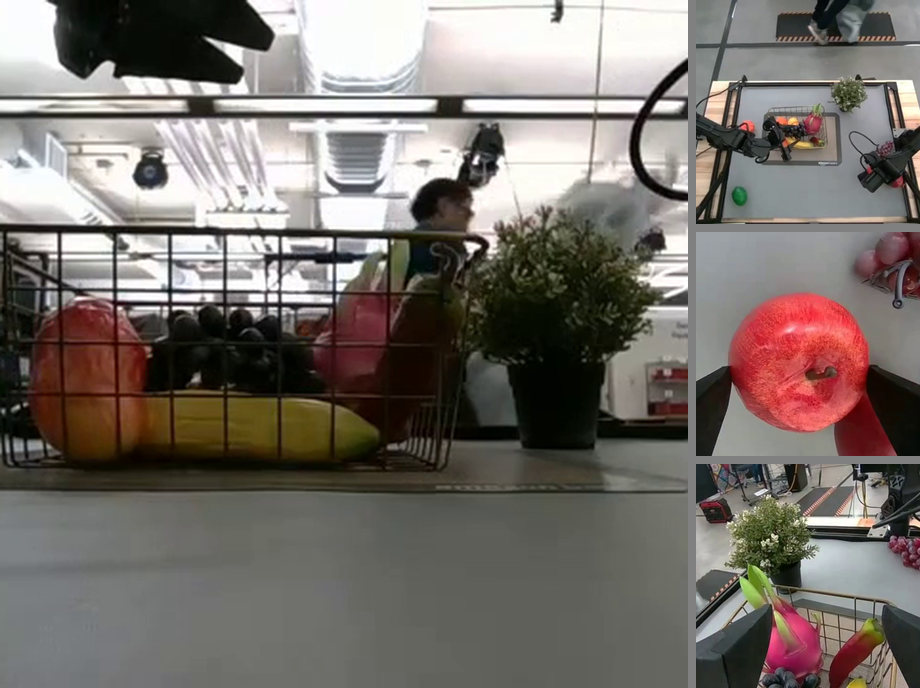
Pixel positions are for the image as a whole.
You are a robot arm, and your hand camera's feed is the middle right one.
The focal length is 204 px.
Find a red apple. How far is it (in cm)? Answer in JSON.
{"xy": [798, 359], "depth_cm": 8.9}
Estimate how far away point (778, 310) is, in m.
0.091
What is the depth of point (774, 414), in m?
0.094
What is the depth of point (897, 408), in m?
0.081
